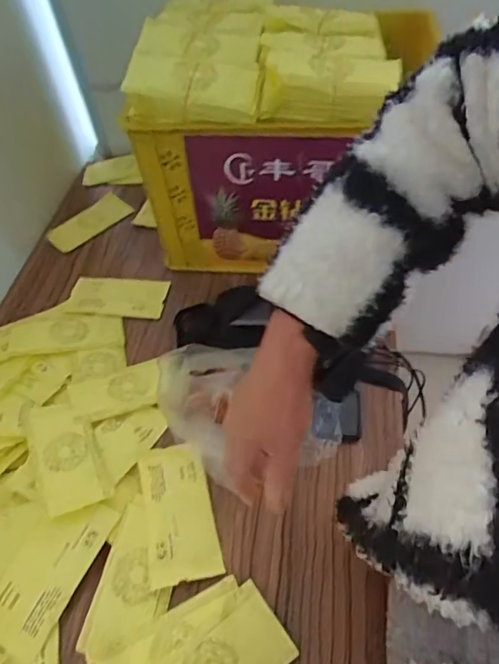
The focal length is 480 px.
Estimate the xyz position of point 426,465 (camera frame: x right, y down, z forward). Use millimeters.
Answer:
(99, 74, 265)

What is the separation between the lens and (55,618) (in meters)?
0.55

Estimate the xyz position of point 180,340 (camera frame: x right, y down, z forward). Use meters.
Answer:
(-0.110, 0.014, 0.756)

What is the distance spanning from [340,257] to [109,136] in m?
1.01

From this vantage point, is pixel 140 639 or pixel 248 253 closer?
pixel 140 639

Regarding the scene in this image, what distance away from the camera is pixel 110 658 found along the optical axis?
1.670 ft

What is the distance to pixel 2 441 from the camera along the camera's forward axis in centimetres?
64.5

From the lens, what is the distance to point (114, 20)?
0.94 m

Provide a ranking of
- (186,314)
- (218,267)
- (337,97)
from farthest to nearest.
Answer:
(218,267), (186,314), (337,97)

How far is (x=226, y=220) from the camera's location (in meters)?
0.78

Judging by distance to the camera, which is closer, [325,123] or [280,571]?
[280,571]

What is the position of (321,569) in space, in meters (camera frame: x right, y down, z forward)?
(0.084, 0.279, 0.559)

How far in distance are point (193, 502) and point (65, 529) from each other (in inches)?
6.16

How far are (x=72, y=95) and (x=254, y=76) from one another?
0.59m

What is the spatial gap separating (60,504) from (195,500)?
16.7 centimetres

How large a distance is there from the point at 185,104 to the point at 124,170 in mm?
504

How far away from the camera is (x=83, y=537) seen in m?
0.58

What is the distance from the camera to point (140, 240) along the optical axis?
3.227 feet

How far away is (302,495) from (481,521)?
16.02 inches

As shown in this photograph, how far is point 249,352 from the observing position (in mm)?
621

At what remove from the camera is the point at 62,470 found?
24.07 inches

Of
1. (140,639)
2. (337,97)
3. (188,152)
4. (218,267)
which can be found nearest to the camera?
(140,639)
